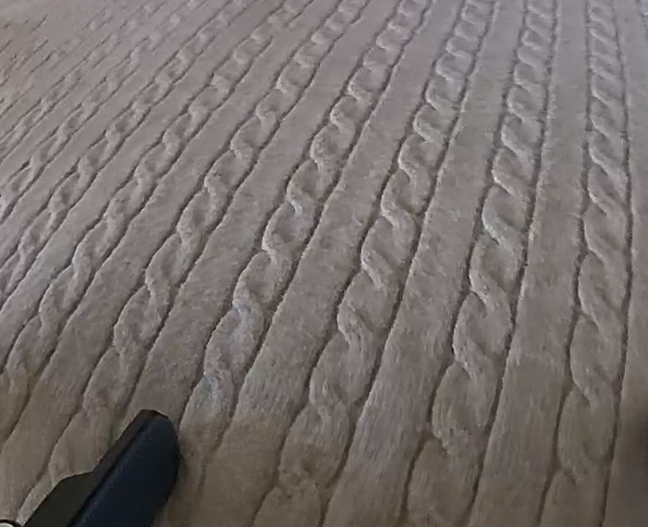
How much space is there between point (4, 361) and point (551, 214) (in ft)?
0.494

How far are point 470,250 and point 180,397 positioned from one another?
0.077 metres

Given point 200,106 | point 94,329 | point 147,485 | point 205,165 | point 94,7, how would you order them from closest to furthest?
1. point 147,485
2. point 94,329
3. point 205,165
4. point 200,106
5. point 94,7

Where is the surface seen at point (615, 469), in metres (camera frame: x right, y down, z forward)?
(0.056, 0.042, 0.097)

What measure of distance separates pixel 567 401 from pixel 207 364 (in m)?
0.079

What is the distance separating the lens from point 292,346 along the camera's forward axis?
12.6 cm

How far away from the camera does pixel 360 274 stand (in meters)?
0.137

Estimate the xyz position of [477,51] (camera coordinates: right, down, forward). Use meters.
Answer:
(0.057, -0.082, 0.203)

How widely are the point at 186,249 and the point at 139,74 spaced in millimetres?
114

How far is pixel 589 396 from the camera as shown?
108 mm

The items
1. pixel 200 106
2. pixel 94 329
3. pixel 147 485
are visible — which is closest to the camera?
pixel 147 485

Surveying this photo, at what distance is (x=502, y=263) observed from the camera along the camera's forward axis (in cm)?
13.3

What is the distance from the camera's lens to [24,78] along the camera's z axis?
244mm

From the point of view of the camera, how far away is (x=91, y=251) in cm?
15.4

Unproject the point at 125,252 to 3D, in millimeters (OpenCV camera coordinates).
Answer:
(-56, -3, 152)

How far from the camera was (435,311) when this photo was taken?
127 mm

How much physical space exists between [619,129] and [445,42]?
8.2 centimetres

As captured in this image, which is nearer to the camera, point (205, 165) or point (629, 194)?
point (629, 194)

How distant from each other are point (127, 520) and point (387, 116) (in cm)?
13.8

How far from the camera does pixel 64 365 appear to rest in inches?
5.14

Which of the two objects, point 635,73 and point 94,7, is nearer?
point 635,73

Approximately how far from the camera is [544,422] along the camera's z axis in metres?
0.105

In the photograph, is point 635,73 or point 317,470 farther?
point 635,73
